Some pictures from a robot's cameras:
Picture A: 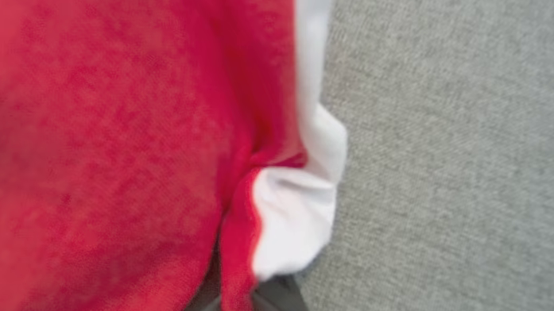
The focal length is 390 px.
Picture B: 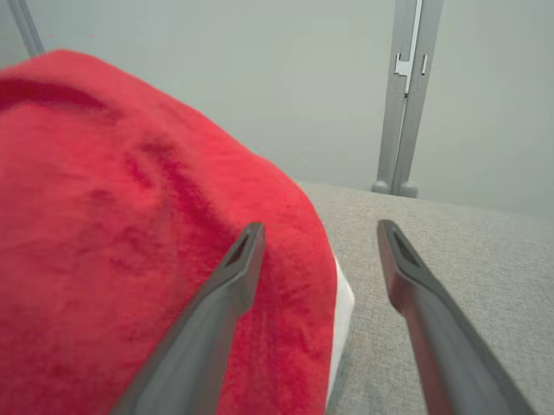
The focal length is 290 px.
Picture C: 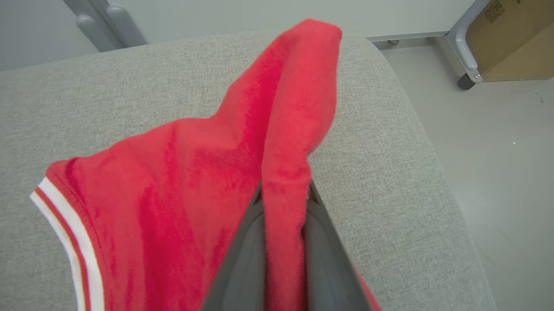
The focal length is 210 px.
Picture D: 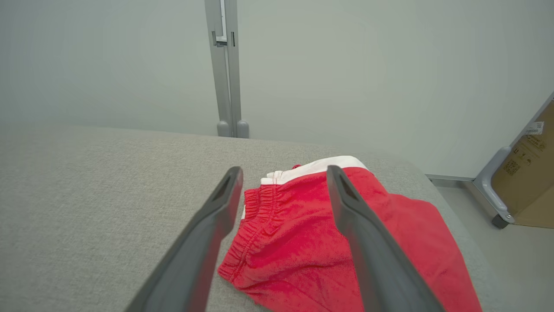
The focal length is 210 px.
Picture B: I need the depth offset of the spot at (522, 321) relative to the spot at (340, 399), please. Depth difference is 22 millimetres.
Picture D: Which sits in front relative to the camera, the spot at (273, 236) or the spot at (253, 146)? The spot at (273, 236) is in front.
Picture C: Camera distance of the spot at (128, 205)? Close to 155 millimetres.
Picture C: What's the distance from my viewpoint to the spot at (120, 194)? About 158 millimetres from the camera.
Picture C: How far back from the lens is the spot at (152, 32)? 453 millimetres.
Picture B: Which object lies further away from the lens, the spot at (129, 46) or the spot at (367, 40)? The spot at (129, 46) is further away.
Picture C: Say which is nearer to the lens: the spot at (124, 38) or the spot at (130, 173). The spot at (130, 173) is nearer the lens.
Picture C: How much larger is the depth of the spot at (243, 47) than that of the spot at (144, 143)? Roughly 48 millimetres farther from the camera.
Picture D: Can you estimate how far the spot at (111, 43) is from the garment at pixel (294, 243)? approx 678 millimetres
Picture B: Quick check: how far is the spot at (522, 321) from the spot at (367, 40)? Approximately 501 millimetres.
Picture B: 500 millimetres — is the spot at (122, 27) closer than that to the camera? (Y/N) N
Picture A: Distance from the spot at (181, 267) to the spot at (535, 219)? The distance is about 80 millimetres.
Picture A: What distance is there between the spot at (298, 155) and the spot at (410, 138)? The distance is about 30 millimetres.
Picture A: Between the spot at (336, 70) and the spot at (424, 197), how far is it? Around 38 millimetres.
